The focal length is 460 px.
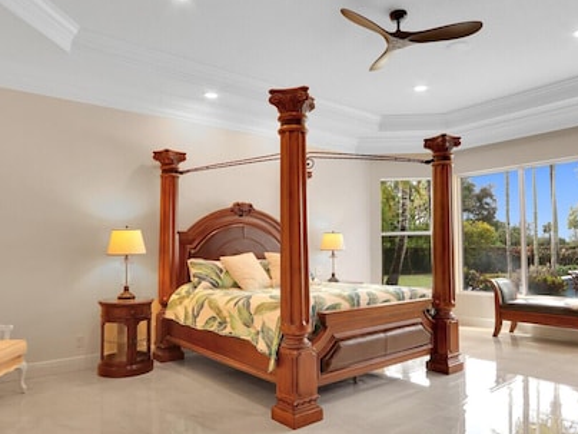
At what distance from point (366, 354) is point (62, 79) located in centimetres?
376

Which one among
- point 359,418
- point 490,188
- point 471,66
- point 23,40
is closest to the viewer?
point 359,418

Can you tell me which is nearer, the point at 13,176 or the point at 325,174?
the point at 13,176

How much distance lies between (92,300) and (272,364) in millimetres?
2256

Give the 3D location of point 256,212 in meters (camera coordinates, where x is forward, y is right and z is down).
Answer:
(5.72, -0.39, -0.05)

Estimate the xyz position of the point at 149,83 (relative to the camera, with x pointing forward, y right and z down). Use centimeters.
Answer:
(483, -144, -137)

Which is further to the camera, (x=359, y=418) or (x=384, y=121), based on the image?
(x=384, y=121)

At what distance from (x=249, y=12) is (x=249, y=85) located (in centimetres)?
156

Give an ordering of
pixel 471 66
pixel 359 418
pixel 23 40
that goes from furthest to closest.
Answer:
pixel 471 66, pixel 23 40, pixel 359 418

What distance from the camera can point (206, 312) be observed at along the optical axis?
4.12 m

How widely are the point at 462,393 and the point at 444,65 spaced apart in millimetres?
3257

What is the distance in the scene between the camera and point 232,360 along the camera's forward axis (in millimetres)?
3834

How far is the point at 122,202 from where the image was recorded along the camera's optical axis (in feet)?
15.9

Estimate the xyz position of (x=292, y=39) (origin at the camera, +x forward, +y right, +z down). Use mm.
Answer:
(4228, 35, -1605)

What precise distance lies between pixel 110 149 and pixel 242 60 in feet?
5.33

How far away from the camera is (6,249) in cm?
414

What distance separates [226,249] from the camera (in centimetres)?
535

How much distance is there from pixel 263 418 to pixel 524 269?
4708 mm

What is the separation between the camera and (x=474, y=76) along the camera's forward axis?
5.20 metres

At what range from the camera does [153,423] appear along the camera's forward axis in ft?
10.2

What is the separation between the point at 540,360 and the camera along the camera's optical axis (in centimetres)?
472

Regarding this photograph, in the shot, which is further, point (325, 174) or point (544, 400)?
point (325, 174)

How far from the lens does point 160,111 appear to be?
5.15 m
